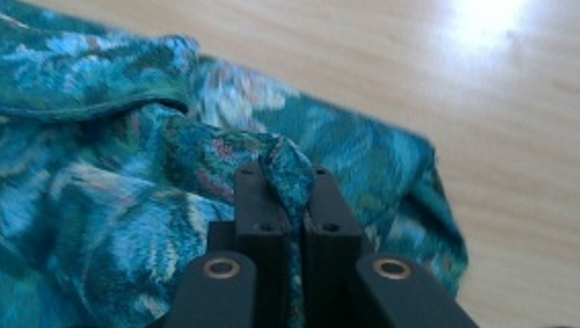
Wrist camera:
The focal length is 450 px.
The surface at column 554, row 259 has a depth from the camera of 17.8 cm.
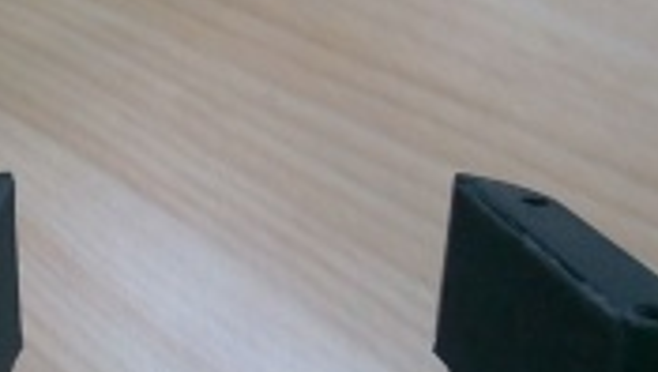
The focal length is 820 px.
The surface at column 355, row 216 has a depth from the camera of 20.5 cm.
